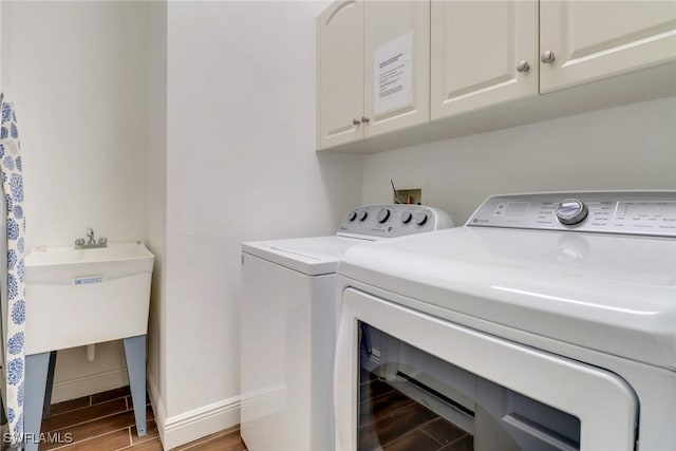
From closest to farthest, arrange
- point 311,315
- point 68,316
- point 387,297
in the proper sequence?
point 387,297 → point 311,315 → point 68,316

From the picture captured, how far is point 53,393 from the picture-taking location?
174cm

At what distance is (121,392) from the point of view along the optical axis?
186 cm

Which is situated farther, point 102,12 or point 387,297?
point 102,12

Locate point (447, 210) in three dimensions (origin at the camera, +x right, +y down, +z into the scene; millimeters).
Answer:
(484, -65, 1465)

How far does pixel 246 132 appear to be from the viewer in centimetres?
157

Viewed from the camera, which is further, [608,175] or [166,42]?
[166,42]

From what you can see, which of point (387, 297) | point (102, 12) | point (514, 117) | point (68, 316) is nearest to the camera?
point (387, 297)

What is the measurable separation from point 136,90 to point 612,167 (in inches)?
88.8

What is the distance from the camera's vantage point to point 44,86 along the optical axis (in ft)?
5.52

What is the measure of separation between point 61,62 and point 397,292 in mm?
2114

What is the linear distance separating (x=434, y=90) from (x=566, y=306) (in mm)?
928

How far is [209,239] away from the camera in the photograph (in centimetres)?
149

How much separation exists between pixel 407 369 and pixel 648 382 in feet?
1.39

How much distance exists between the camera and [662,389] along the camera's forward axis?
0.36 metres

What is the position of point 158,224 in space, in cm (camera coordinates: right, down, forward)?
(-83, 0, 153)

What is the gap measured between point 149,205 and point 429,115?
1569mm

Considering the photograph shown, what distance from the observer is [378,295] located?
708 mm

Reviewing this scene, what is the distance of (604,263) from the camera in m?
0.56

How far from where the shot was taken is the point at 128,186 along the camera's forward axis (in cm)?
190

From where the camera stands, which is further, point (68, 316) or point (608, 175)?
point (68, 316)

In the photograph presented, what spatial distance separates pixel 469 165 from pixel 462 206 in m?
0.17

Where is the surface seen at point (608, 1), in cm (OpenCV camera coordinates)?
(62, -51, 76)
